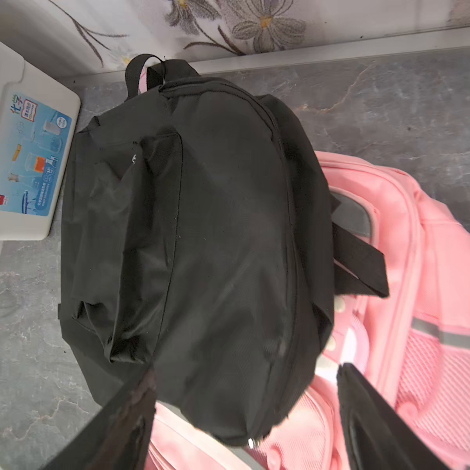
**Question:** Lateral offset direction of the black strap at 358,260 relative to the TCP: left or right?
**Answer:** right

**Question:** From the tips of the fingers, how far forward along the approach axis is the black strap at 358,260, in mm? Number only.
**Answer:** 104

